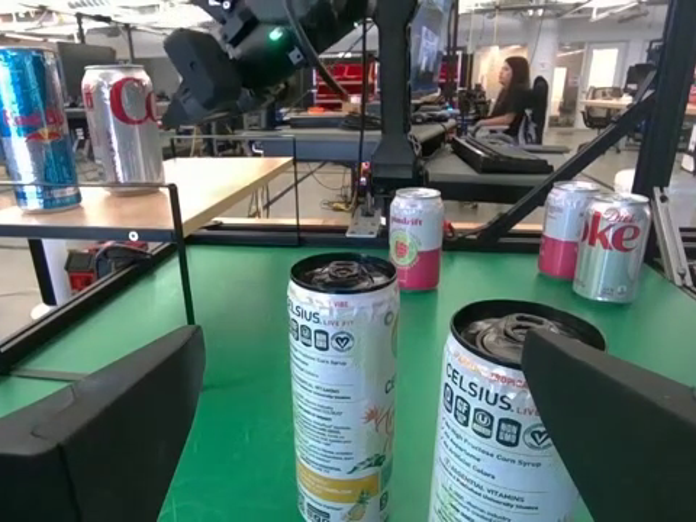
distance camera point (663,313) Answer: 20.9 in
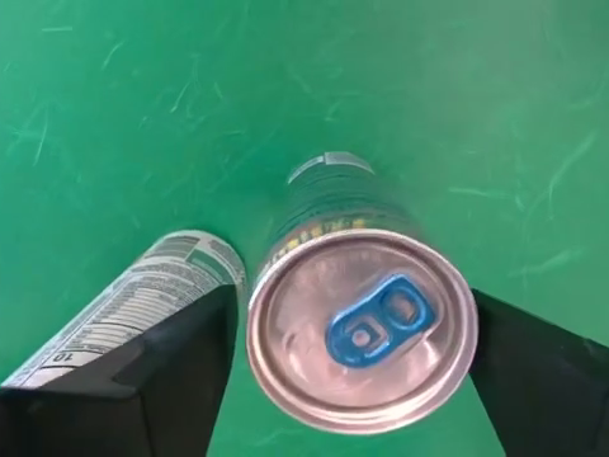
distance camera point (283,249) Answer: 3.5 in
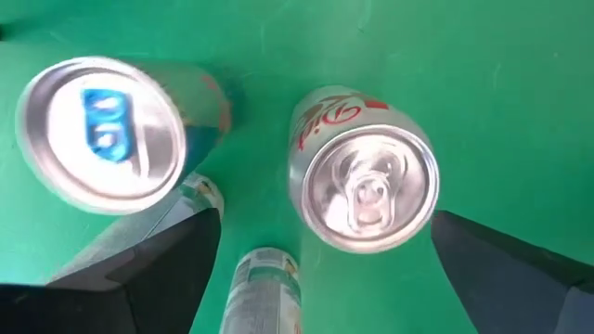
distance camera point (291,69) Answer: 8.9 in
